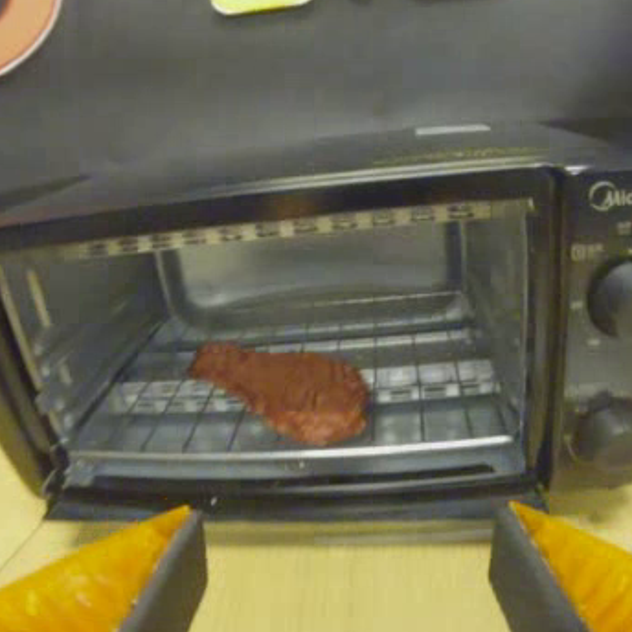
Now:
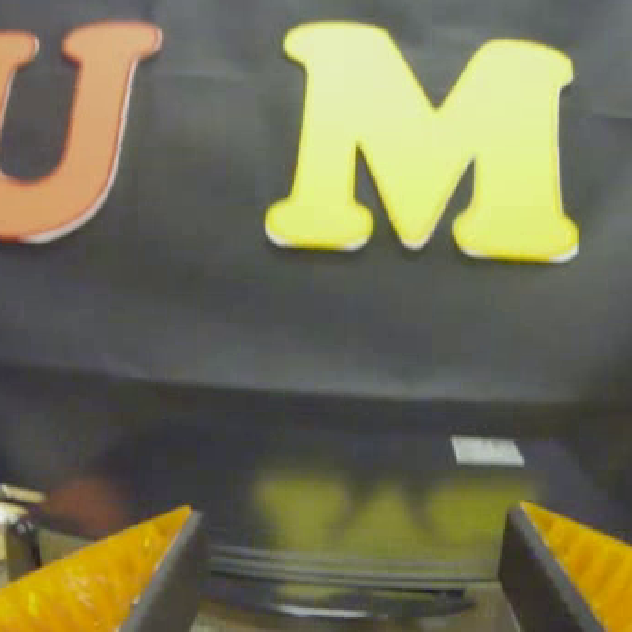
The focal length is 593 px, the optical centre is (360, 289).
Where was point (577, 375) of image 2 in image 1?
[563, 102]
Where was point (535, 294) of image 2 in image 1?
[499, 21]
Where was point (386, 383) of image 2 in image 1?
[365, 129]
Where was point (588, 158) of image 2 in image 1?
out of view
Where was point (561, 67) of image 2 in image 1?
out of view
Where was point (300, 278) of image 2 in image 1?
[257, 41]
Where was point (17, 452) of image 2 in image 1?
hidden
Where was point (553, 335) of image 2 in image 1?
[528, 63]
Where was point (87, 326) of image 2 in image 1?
[61, 138]
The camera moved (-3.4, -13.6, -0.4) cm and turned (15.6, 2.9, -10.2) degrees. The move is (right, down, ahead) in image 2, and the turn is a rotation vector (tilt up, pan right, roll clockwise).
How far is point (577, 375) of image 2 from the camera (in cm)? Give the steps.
Same point in image 1: (563, 102)
Lens distortion: too large to triangulate
Depth ≈ 62.4 cm
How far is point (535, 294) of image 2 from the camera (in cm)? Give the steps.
Same point in image 1: (499, 21)
Lens distortion: too large to triangulate
Depth ≈ 62.7 cm
